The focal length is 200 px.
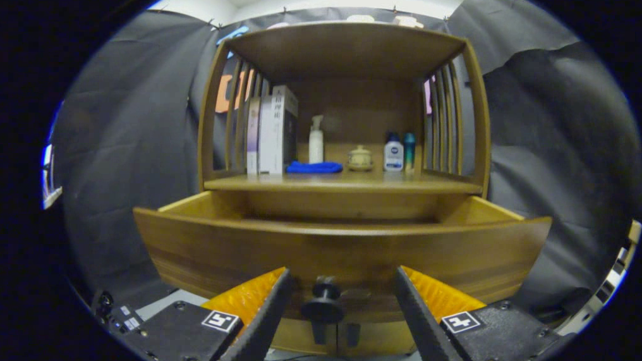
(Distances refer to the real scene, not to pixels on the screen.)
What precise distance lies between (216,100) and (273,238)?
0.365m

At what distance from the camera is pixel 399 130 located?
2.071 feet

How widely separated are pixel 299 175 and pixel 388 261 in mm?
374

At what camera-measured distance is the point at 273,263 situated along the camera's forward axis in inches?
5.82

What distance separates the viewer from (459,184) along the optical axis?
0.332 meters

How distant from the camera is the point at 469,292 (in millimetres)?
128

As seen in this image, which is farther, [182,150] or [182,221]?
[182,150]

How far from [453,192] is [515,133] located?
2.329ft

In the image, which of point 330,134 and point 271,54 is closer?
point 271,54

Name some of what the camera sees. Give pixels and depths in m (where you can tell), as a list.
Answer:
- small lidded jar (359, 158): 0.587 m
- countertop (342, 182)
- white pump bottle (316, 140): 0.634 m
- teal bottle (409, 147): 0.609 m
- blue cloth (314, 167): 0.541 m

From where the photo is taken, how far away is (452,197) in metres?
0.344

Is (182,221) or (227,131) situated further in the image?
(227,131)

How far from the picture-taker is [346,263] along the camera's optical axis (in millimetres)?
139

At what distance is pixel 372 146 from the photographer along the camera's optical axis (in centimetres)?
65.4

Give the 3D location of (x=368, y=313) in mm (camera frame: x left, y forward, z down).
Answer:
(-39, 143, 138)

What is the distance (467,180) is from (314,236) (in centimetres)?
36.2

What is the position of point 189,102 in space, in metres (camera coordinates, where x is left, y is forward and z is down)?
(0.754, 0.867, -0.506)

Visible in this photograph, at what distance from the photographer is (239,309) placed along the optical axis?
80 millimetres
